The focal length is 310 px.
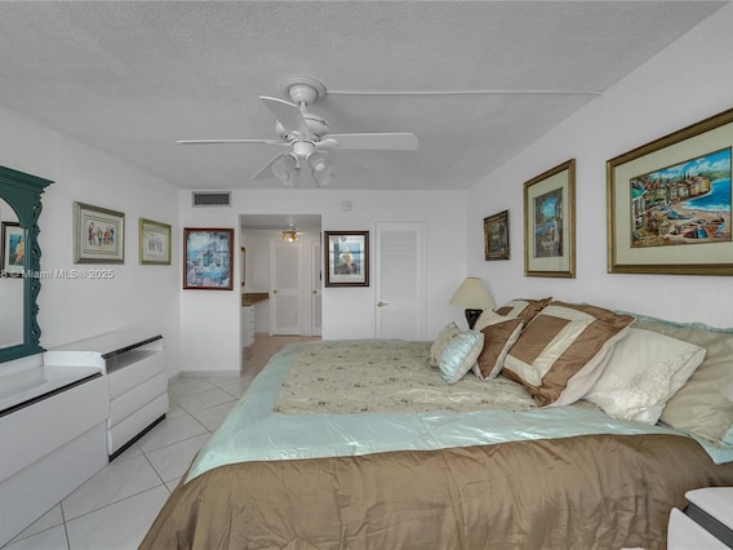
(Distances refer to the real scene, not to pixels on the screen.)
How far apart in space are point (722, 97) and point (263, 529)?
2442mm

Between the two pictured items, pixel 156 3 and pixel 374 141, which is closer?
pixel 156 3

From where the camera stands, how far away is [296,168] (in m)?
1.96

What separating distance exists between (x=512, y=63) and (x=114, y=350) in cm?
321

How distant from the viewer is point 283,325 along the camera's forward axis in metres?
6.69

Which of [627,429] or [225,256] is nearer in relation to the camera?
[627,429]

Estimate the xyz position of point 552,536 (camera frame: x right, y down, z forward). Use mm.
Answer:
(640, 899, 1082)

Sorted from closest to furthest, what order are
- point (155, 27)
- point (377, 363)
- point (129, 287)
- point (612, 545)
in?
point (612, 545) < point (155, 27) < point (377, 363) < point (129, 287)

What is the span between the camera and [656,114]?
5.28ft

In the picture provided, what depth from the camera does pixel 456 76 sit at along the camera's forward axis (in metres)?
1.68

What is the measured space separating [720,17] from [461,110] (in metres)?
1.12

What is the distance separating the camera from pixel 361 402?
1.54 m

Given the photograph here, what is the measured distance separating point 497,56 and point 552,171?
1.14 metres

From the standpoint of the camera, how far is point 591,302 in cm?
203

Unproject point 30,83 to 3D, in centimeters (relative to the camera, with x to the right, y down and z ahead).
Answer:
(-192, -109, 173)

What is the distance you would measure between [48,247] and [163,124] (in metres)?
1.28

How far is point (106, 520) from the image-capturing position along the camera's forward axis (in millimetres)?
1712

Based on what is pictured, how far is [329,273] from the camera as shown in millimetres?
4109

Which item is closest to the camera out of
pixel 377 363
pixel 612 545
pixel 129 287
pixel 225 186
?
pixel 612 545

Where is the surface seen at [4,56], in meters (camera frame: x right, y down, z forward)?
(-1.80, -1.08, 1.51)

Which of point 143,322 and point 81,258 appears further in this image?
point 143,322

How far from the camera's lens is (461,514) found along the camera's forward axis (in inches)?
41.8

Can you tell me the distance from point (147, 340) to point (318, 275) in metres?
4.12
